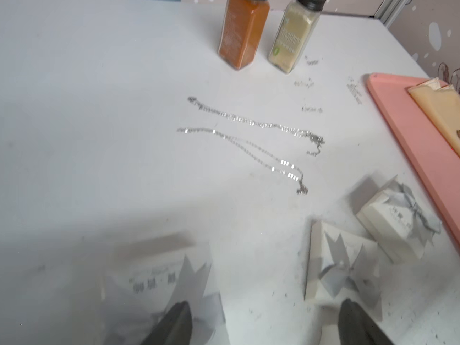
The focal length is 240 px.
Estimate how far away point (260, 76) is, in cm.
36.7
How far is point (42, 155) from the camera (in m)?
0.213
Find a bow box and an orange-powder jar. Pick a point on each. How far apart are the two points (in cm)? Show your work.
Bow box: pixel (344, 255), depth: about 24.0 cm
Orange-powder jar: pixel (247, 8), depth: about 28.7 cm
Gap in the image plane: about 28.2 cm
Depth gap = 28.7 - 24.0 = 4.7 cm
Total distance = sqrt(gap in the image plane^2 + depth gap^2) = sqrt(28.2^2 + 4.7^2) = 28.6 cm
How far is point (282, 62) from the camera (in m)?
0.378
